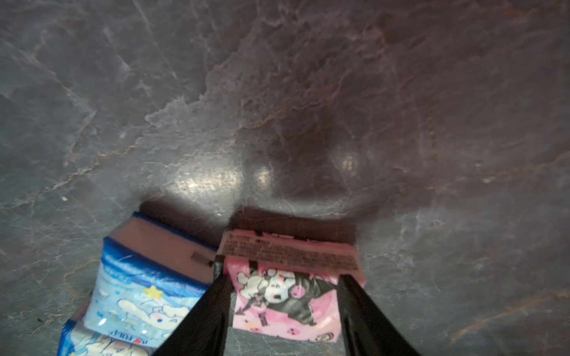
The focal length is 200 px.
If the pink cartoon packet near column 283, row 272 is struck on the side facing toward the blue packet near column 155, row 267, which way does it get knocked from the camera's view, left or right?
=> Right
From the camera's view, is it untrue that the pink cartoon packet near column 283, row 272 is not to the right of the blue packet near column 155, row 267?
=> Yes
